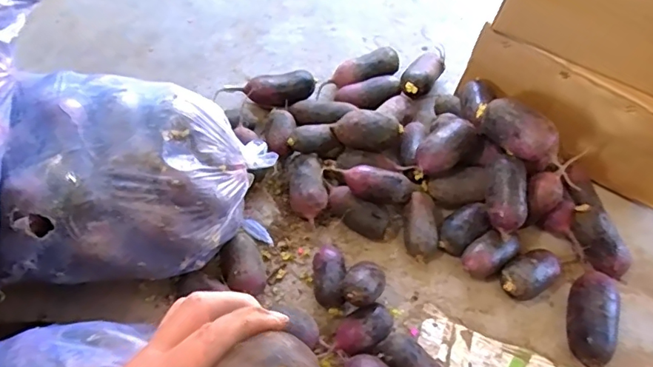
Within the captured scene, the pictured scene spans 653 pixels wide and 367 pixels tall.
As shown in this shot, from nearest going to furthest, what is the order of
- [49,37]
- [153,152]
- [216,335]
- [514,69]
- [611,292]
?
1. [216,335]
2. [153,152]
3. [611,292]
4. [514,69]
5. [49,37]

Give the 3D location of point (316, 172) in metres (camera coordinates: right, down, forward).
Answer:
(-0.017, -0.018, 0.857)

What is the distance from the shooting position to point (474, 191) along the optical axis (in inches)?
34.48

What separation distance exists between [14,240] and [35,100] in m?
0.19

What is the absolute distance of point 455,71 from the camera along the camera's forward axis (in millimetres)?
1104

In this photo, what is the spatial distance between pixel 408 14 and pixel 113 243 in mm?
849

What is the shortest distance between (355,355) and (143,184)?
37.0cm

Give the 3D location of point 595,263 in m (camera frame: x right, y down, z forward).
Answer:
(0.447, 0.132, 0.848)

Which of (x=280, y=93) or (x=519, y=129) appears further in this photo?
(x=280, y=93)

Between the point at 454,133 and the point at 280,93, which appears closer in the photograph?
the point at 454,133

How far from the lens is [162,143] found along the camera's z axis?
668mm

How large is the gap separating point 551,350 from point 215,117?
2.061ft

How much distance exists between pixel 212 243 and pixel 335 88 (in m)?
0.45

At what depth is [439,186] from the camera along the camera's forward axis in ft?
2.90

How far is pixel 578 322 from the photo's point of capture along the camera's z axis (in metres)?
0.77

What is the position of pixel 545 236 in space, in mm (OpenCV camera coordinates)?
(388, 94, 905)

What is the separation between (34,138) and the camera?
65.4 centimetres

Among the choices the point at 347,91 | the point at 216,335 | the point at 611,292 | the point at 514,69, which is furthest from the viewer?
the point at 347,91

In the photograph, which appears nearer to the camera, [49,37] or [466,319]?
[466,319]

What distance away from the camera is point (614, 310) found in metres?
0.77

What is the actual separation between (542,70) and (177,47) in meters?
0.71

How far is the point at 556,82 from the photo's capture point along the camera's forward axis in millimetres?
852

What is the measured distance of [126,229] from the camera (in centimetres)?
65.4
